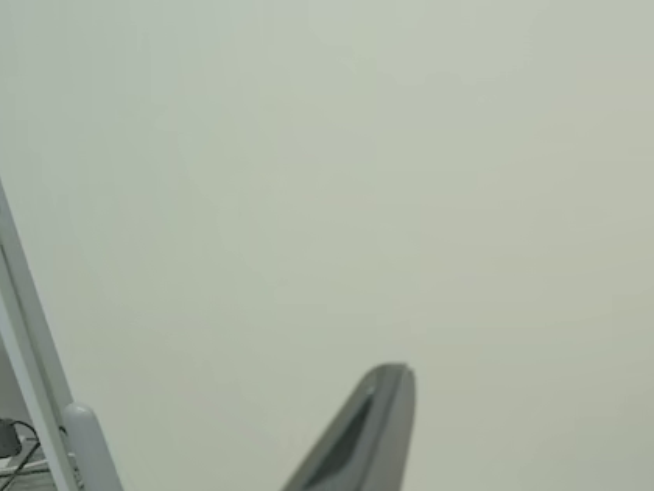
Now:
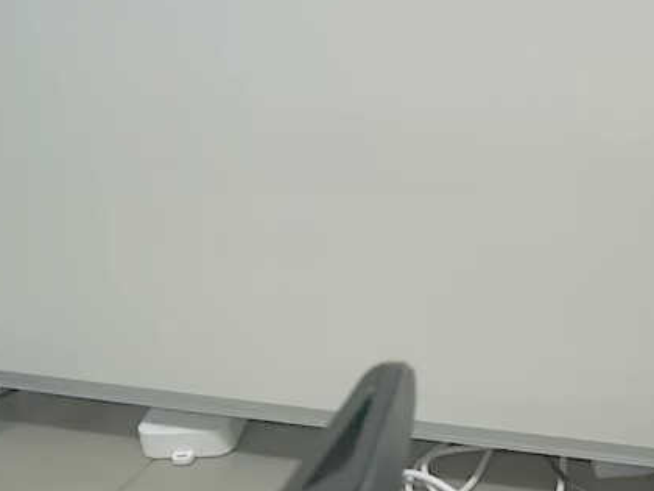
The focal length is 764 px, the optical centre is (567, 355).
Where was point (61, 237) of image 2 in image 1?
[215, 411]
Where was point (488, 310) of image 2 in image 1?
[558, 438]
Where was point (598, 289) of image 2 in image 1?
[643, 414]
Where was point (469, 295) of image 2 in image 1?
[543, 428]
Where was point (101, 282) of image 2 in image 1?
[247, 443]
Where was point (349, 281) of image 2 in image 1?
[448, 425]
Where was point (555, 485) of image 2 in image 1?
out of view
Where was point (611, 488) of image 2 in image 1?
out of view
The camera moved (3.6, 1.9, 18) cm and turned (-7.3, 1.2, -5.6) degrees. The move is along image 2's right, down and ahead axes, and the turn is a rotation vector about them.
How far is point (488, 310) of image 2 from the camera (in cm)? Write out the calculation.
Same point in image 1: (558, 438)
Lens distortion: small
Without the rotation = (558, 438) rotated by (7.3, -1.2, 5.6) degrees = (539, 338)
Disparity in x = 539 - 488 = 51 px
Pixels from centre = 539 - 567 = -28 px
Depth = (focal length × move right - pixels from centre × move ahead) / disparity = (764 × 3.6 - (-28) × 18) / 51 = (2750.4 - (-504)) / 51 = 3254.4 / 51 = 63.8 cm
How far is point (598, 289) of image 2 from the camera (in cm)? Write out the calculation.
Same point in image 1: (643, 414)
Lens distortion: small
Without the rotation = (643, 414) rotated by (7.3, -1.2, 5.6) degrees = (625, 323)
Disparity in y = 323 - 289 = 34 px
Pixels from centre = 323 - 355 = -32 px
Depth = (focal length × move down - pixels from centre × move ahead) / disparity = (764 × 1.9 - (-32) × 18) / 34 = (1451.6 - (-576)) / 34 = 2027.6 / 34 = 59.6 cm
